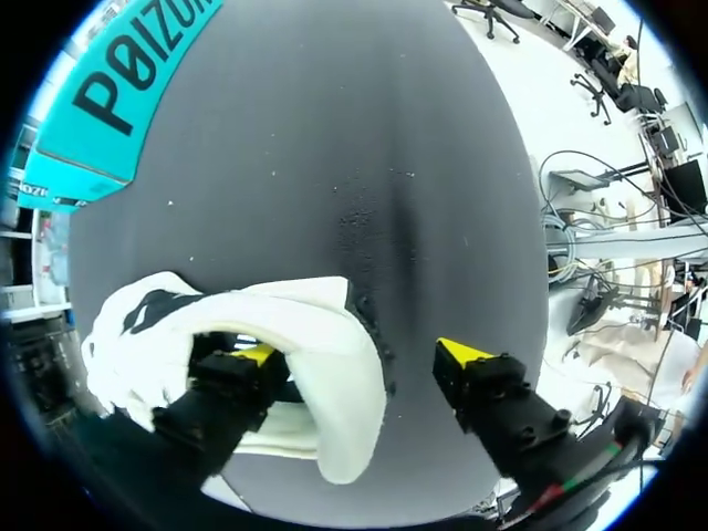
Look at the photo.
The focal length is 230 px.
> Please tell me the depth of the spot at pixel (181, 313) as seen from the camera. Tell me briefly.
The camera is 7.4 cm from the spot at pixel (181, 313).
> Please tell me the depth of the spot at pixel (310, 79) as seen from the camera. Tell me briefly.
The camera is 16.5 cm from the spot at pixel (310, 79).
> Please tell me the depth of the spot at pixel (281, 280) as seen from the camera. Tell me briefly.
The camera is 16.4 cm from the spot at pixel (281, 280).
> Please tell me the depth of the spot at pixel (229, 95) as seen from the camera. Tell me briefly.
The camera is 16.1 cm from the spot at pixel (229, 95).
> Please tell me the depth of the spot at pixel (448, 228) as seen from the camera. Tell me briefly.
The camera is 17.0 cm from the spot at pixel (448, 228).
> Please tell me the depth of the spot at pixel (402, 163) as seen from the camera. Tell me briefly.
The camera is 16.8 cm from the spot at pixel (402, 163).
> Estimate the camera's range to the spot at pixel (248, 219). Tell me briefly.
I'd estimate 16.2 cm.
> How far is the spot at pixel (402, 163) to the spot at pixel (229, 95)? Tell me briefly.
~18.4 cm
